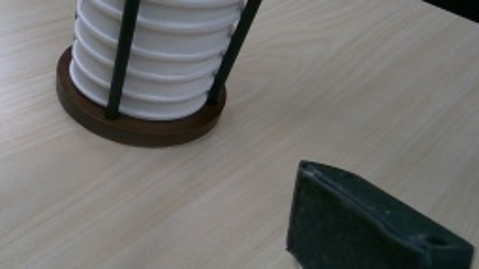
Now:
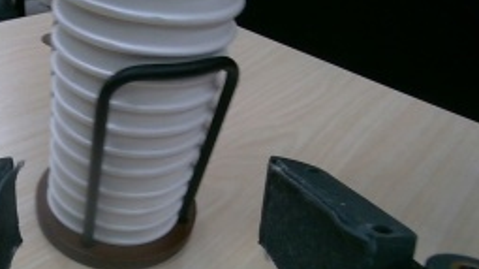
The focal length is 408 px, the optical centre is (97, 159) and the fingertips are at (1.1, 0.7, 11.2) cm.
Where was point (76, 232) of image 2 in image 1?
[100, 104]
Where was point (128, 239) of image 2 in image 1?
[155, 113]
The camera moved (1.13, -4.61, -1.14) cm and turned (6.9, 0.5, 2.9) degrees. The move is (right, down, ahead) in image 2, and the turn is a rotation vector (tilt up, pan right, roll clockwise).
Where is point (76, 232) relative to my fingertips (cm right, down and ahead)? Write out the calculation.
Match in image 1: (100, 104)
Lens distortion: small
Without the rotation = (100, 104) rotated by (-6.9, -0.5, -2.9) degrees = (95, 153)
Disparity in y = 153 - 232 = -79 px
Pixels from centre = 153 - 159 = -6 px
Depth = (focal length · move down - pixels from centre · move ahead) / disparity = (408 · (-4.61) - (-6) · (-1.14)) / (-79) = (-1880.88 - 6.84) / (-79) = -1887.72 / (-79) = 23.9 cm
Right of the camera = (x - centre x) · depth / focal length = (76 - 97) · 23.9 / 408 = -1.2 cm
Down from the camera = (y - centre y) · depth / focal length = (232 - 159) · 23.9 / 408 = 4.3 cm
From the fingertips = (right, down, depth) - fingertips = (-1.2, 4.3, 23.9) - (1.1, 0.7, 11.2) = (-2.3, 3.6, 12.7) cm
Between the fingers? no
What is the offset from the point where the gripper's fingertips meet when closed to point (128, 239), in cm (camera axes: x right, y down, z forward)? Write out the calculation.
Match in image 1: (155, 113)
Lens distortion: small
Without the rotation = (155, 113) rotated by (-6.9, -0.5, -2.9) degrees = (150, 160)
Disparity in y = 160 - 239 = -79 px
Pixels from centre = 160 - 159 = 1 px
Depth = (focal length · move down - pixels from centre · move ahead) / disparity = (408 · (-4.61) - 1 · (-1.14)) / (-79) = (-1880.88 - (-1.14)) / (-79) = -1879.74 / (-79) = 23.8 cm
Right of the camera = (x - centre x) · depth / focal length = (128 - 97) · 23.8 / 408 = 1.8 cm
Down from the camera = (y - centre y) · depth / focal length = (239 - 159) · 23.8 / 408 = 4.7 cm
From the fingertips = (right, down, depth) - fingertips = (1.8, 4.7, 23.8) - (1.1, 0.7, 11.2) = (0.7, 4.0, 12.6) cm
Between the fingers? no
